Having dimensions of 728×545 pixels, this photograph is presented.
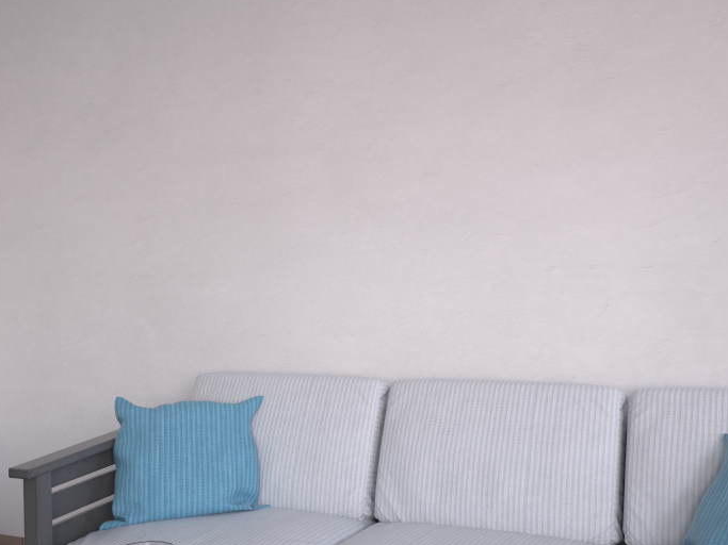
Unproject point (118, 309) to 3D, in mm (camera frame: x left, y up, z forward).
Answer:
(862, -129, 3350)

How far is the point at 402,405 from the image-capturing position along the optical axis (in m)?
2.64

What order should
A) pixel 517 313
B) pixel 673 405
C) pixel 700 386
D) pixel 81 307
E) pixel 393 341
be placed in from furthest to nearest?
pixel 81 307 > pixel 393 341 > pixel 517 313 > pixel 700 386 > pixel 673 405

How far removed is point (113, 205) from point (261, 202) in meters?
0.62

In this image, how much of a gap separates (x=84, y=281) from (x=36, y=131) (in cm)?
60

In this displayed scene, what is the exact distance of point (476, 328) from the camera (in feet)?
9.04

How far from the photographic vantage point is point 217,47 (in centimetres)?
314

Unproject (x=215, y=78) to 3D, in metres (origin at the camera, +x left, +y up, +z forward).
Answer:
(0.49, 0.65, 3.15)

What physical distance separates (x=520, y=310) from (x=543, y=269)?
0.44ft

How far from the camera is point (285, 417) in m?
2.76

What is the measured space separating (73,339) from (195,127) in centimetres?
91

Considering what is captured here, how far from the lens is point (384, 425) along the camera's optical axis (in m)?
2.65

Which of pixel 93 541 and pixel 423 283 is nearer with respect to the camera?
pixel 93 541

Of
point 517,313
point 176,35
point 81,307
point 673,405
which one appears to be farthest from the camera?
point 81,307

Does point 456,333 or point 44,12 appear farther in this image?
point 44,12

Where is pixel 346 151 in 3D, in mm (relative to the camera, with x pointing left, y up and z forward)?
(53, 377, 2934)

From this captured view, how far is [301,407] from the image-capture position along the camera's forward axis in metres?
2.76

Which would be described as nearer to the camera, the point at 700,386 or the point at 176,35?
the point at 700,386

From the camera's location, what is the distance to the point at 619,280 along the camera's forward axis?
2569mm

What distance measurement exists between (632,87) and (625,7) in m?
0.22

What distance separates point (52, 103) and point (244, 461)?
1.61m

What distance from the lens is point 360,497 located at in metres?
2.60

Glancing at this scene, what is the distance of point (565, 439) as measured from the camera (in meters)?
2.39
